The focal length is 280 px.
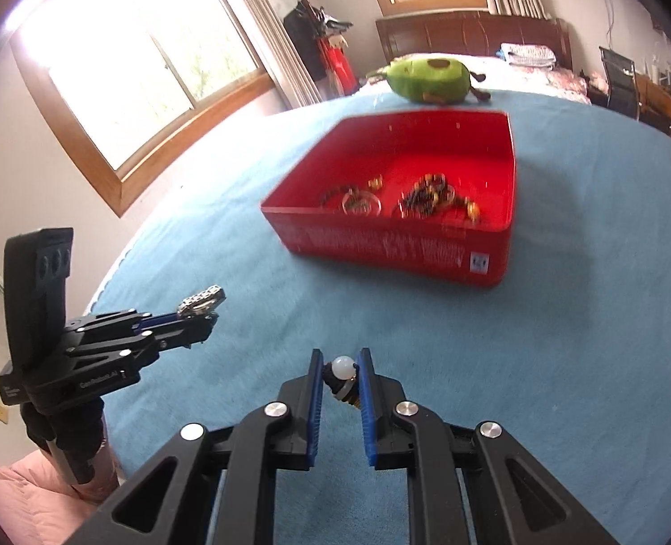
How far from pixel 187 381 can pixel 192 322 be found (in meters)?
0.146

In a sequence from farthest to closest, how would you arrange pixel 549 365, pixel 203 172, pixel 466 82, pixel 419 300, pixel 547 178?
1. pixel 203 172
2. pixel 466 82
3. pixel 547 178
4. pixel 419 300
5. pixel 549 365

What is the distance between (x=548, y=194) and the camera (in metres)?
0.241

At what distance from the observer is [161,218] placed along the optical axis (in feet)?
2.123

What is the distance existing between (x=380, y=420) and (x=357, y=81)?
274.0cm

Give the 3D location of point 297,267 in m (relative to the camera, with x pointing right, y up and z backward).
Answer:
(-0.044, 0.005, -0.311)

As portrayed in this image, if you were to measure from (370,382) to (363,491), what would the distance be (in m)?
0.129

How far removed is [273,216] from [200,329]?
5.86 inches

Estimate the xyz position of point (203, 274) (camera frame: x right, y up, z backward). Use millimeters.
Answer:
(-198, -2, -378)

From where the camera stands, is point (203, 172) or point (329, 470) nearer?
point (329, 470)

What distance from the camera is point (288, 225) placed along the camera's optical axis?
0.284 meters

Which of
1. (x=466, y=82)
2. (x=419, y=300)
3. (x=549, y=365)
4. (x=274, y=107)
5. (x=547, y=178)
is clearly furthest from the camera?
(x=274, y=107)

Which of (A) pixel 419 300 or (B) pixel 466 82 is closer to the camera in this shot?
(A) pixel 419 300

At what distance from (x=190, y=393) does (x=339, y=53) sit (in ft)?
8.385

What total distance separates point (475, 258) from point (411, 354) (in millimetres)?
91

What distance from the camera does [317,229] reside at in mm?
266

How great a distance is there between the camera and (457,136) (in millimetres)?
323

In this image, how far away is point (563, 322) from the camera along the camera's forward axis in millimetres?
164

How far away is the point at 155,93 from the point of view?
1.133 m

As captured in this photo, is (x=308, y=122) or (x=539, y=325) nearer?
(x=539, y=325)

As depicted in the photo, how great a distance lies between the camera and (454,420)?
16.0cm

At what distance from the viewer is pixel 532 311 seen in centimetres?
18.2

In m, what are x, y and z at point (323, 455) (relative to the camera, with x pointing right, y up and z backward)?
(-0.009, -0.139, -0.177)
